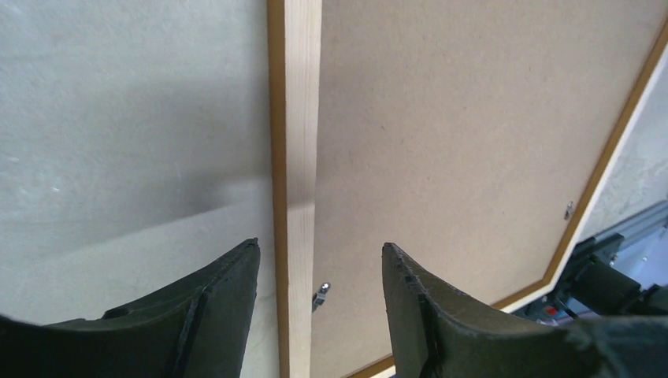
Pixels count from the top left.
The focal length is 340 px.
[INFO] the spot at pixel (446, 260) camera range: 0.290 meters.
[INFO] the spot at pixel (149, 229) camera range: 0.153 meters.
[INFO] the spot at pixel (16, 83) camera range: 0.110 meters.
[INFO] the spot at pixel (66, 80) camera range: 0.115 meters.
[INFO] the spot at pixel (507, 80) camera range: 0.223 meters.
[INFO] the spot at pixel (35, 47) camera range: 0.108 meters.
